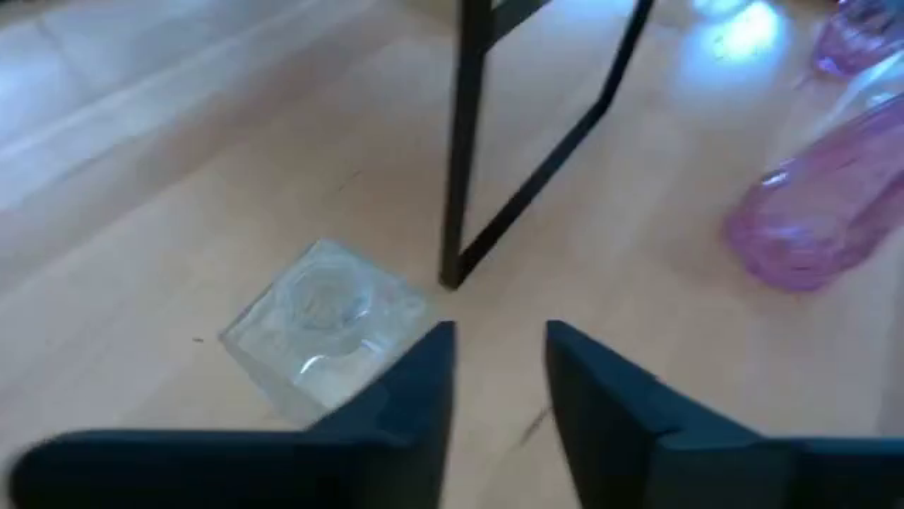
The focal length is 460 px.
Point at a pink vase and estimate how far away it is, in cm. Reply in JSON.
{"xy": [821, 211], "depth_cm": 23.3}
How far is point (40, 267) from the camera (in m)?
0.22
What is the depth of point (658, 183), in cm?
29.9
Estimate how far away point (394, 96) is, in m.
0.32
